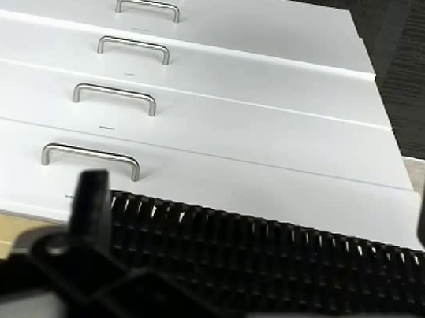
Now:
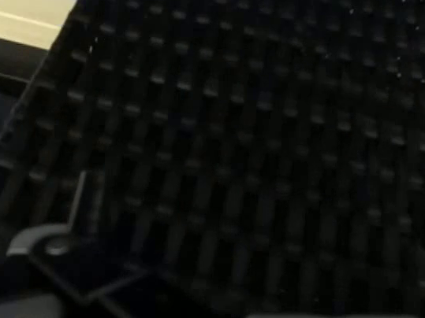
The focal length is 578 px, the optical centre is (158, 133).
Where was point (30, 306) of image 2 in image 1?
on the gripper
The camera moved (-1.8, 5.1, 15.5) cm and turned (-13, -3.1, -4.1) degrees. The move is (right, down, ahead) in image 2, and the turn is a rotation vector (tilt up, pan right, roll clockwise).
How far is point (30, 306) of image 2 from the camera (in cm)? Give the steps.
Match in image 1: it moves with the camera, so can't triangulate
Depth by eye ~ 11.2 cm
